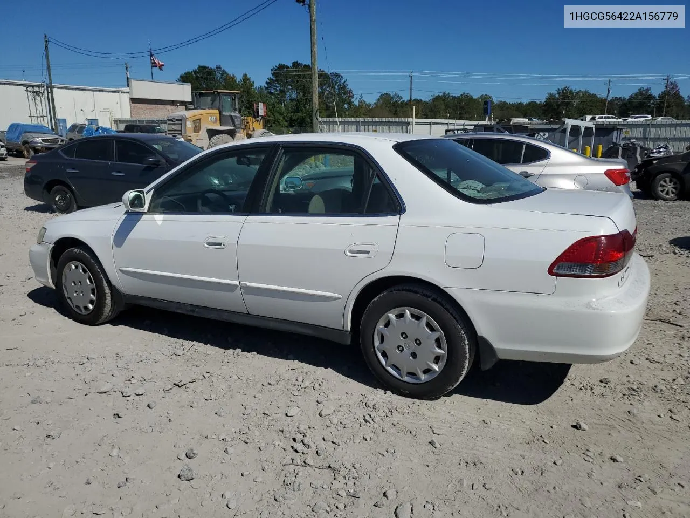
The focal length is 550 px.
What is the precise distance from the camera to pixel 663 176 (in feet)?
40.9

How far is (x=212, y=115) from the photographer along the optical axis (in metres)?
26.0

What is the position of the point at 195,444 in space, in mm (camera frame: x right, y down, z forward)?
(-831, 1032, 3078)

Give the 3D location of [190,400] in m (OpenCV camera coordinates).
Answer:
(-0.99, 0.91, 3.57)

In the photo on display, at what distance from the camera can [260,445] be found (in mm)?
3064

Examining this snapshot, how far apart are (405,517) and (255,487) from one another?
29.5 inches

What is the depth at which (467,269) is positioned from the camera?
3.10 meters

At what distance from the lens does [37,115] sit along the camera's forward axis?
45094mm

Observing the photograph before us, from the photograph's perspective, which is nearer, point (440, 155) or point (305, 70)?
point (440, 155)

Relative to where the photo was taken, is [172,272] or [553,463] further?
[172,272]

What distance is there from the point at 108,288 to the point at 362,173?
8.15 feet

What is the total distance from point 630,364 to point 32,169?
10808 millimetres

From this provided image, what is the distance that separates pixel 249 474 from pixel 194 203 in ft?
7.31

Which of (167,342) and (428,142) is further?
(167,342)

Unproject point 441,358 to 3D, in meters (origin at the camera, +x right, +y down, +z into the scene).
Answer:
(0.57, 0.59, 3.29)

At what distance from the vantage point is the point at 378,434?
124 inches

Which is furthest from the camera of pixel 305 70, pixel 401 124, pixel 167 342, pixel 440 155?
pixel 305 70

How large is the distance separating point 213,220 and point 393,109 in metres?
56.7

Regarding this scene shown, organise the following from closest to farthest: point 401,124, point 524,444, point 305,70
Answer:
1. point 524,444
2. point 401,124
3. point 305,70

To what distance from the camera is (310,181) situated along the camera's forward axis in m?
3.87

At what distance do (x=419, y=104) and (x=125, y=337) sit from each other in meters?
60.7

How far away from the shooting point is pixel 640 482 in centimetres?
267

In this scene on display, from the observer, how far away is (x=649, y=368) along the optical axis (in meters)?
3.81
